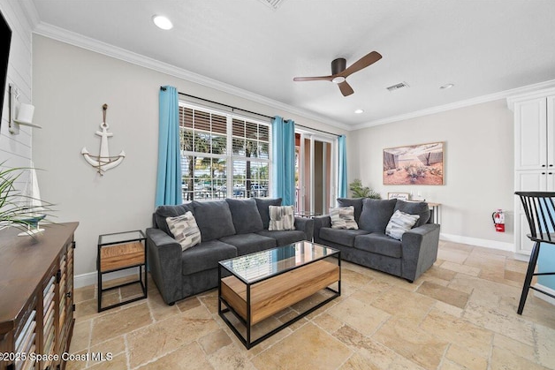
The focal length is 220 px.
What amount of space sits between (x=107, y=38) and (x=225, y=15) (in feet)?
4.66

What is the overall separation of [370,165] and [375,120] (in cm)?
113

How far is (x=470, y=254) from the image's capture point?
364 centimetres

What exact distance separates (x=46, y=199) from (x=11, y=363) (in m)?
2.37

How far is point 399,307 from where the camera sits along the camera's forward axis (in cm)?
210

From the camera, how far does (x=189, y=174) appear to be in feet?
10.9

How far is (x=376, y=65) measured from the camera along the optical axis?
2997 mm

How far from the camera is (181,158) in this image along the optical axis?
3249mm

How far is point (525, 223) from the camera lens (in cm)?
331

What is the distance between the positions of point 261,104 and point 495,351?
13.5ft

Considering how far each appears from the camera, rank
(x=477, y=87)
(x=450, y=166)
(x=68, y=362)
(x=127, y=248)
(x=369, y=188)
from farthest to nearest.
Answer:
(x=369, y=188) > (x=450, y=166) > (x=477, y=87) > (x=127, y=248) > (x=68, y=362)

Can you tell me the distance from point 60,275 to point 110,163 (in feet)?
5.78

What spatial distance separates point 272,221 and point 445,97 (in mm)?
3902

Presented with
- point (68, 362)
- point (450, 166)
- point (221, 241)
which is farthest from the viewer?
point (450, 166)

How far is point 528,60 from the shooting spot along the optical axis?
9.37 feet

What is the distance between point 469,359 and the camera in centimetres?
150

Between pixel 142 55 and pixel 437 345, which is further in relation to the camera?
pixel 142 55

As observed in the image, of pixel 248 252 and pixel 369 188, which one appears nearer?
pixel 248 252

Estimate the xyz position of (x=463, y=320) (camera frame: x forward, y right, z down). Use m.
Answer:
(1.93, 1.60, 1.17)

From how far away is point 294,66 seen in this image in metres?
3.01

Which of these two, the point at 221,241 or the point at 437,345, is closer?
the point at 437,345

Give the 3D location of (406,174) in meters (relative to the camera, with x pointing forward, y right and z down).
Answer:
(5.06, 2.92, -0.24)

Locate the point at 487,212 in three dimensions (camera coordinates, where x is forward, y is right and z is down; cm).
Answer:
(407, 382, 50)
